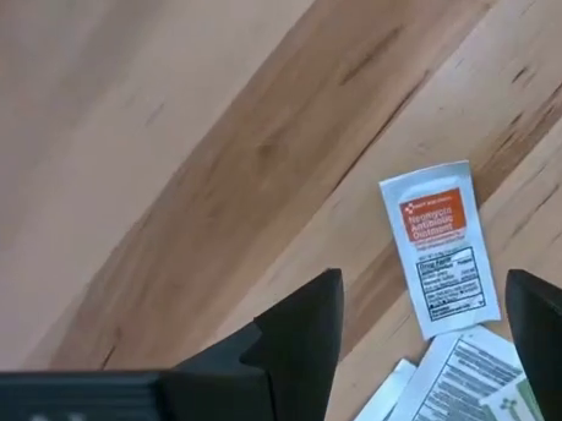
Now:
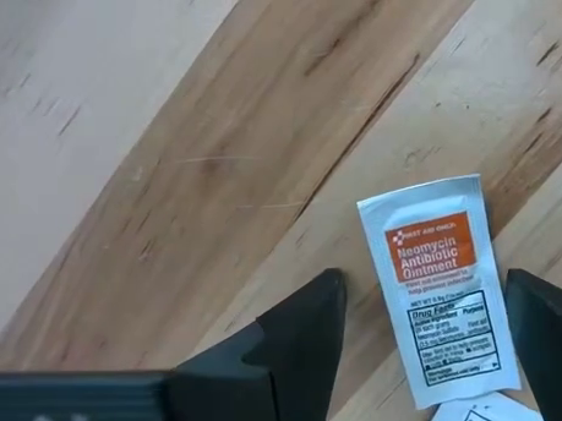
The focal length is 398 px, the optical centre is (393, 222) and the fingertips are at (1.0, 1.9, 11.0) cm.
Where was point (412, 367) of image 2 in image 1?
[419, 307]
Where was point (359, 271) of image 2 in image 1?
[379, 232]
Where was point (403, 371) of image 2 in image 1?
[412, 309]
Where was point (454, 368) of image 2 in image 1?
[451, 306]
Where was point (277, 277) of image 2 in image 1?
[315, 236]
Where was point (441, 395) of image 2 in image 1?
[441, 328]
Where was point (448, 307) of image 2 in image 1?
[446, 260]
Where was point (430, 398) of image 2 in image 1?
[433, 330]
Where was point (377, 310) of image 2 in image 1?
[397, 262]
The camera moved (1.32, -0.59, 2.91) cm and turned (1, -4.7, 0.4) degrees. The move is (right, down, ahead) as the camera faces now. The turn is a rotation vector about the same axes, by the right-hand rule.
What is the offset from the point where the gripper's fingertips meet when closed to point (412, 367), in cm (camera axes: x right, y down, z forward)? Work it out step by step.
Same point in image 1: (419, 307)
Lens distortion: small
Without the rotation = (419, 307) rotated by (-1, 4.7, -0.4) degrees = (453, 315)
Disparity in y = 315 - 367 = -52 px
Pixels from centre = 315 - 222 = 93 px
Depth = (focal length * move down - pixels from centre * move ahead) / disparity = (398 * (-0.59) - 93 * 2.91) / (-52) = (-234.82 - 270.63) / (-52) = -505.45 / (-52) = 9.7 cm
Right of the camera = (x - centre x) * depth / focal length = (412 - 393) * 9.7 / 398 = 0.5 cm
Down from the camera = (y - centre y) * depth / focal length = (367 - 222) * 9.7 / 398 = 3.5 cm
From the fingertips = (right, down, depth) - fingertips = (0.5, 3.5, 9.7) - (1.0, 1.9, 11.0) = (-0.5, 1.6, -1.3) cm
Between the fingers? maybe
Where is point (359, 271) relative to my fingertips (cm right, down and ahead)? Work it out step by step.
Same point in image 1: (379, 232)
Lens distortion: small
Without the rotation = (379, 232) rotated by (-1, 4.7, -0.4) degrees = (412, 239)
Disparity in x = 412 - 359 = 53 px
Pixels from centre = 412 - 393 = 19 px
Depth = (focal length * move right - pixels from centre * move ahead) / disparity = (398 * 1.32 - 19 * 2.91) / 53 = (525.36 - 55.29) / 53 = 470.07 / 53 = 8.9 cm
Right of the camera = (x - centre x) * depth / focal length = (359 - 393) * 8.9 / 398 = -0.8 cm
Down from the camera = (y - centre y) * depth / focal length = (271 - 222) * 8.9 / 398 = 1.1 cm
From the fingertips = (right, down, depth) - fingertips = (-0.8, 1.1, 8.9) - (1.0, 1.9, 11.0) = (-1.8, -0.8, -2.1) cm
Between the fingers? maybe
